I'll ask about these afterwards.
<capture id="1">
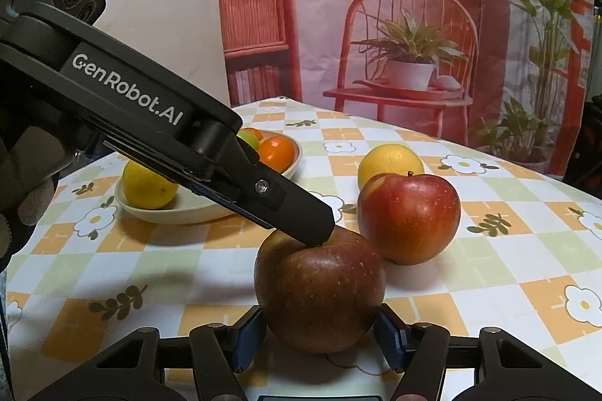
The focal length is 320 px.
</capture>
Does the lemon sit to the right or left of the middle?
left

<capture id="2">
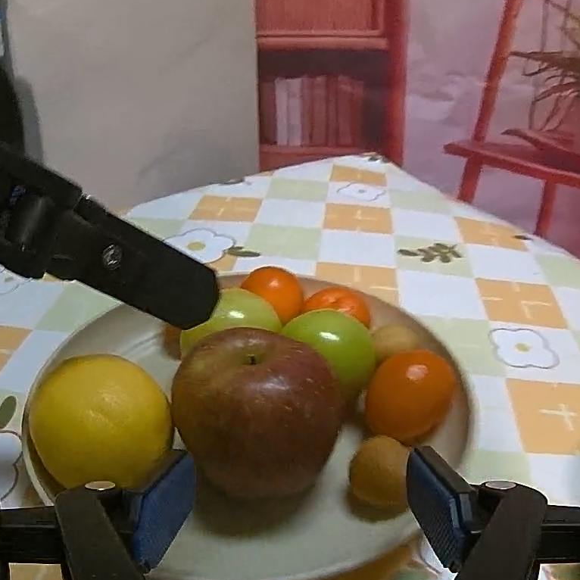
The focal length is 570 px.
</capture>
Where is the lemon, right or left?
left

